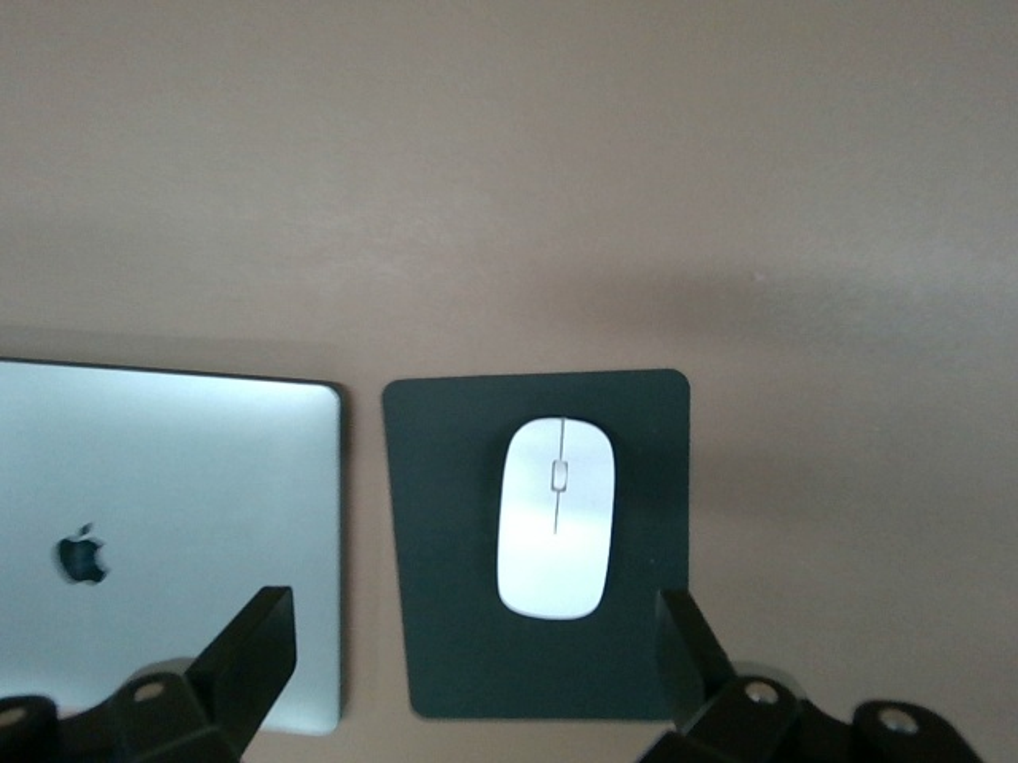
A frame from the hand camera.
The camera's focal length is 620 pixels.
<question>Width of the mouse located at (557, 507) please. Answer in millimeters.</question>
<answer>58</answer>
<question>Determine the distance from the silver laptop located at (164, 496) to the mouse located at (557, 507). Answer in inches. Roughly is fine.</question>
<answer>9</answer>
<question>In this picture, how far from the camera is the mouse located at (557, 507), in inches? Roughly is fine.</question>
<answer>12</answer>
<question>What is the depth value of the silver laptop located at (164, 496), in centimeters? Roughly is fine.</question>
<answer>34</answer>
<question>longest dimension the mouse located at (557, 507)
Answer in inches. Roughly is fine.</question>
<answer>4</answer>
